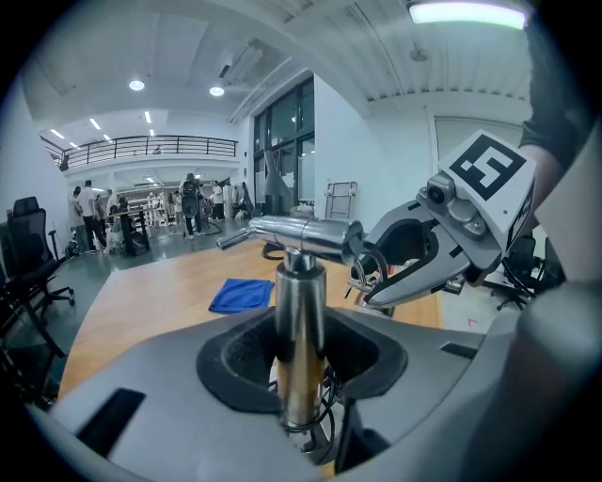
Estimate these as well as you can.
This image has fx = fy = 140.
In camera coordinates, the post at (298, 320) has a depth of 0.07 meters.
From the viewpoint of this photo, the spot at pixel (376, 152) is 2.11 meters away.
Measured from the camera, the spot at pixel (179, 317) is 0.26 meters away.
The range from the camera to the spot at pixel (367, 162) is 2.26 meters.
The spot at pixel (373, 168) has a depth from the camera of 2.22 meters.
